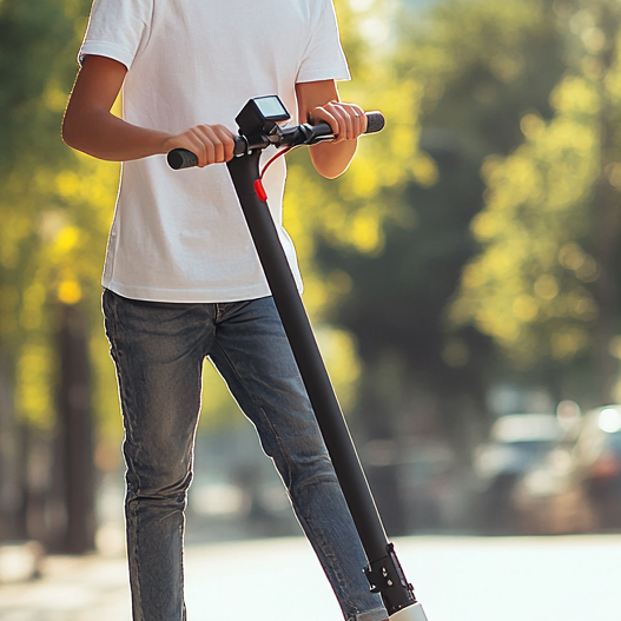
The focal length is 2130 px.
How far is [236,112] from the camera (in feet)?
16.7

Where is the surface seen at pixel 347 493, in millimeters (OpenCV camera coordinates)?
(81, 408, 4773)

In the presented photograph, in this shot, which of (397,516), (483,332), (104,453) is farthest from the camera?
(104,453)

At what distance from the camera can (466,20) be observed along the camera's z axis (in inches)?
2163

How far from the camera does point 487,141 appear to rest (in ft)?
173

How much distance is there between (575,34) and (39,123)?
132 ft

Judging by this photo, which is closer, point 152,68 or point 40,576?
point 152,68

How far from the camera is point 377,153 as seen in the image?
2539 centimetres

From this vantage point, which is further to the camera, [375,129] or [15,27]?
[15,27]

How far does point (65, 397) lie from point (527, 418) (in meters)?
23.5

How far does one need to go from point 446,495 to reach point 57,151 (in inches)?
1209

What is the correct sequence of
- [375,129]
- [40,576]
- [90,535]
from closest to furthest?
1. [375,129]
2. [40,576]
3. [90,535]

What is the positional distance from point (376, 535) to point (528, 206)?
119 feet

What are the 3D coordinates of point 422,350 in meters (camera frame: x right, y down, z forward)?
(2.70, 0.97, 51.54)

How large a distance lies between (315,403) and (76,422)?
22.0m

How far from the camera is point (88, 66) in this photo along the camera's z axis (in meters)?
4.98

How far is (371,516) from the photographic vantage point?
15.6 feet

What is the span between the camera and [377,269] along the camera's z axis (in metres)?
50.4

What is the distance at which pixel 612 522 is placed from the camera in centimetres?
2422

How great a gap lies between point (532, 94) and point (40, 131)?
3887 cm

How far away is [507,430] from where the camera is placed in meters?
43.6

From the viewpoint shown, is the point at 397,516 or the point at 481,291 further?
the point at 481,291

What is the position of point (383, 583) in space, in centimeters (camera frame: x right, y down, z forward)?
(16, 61, 477)
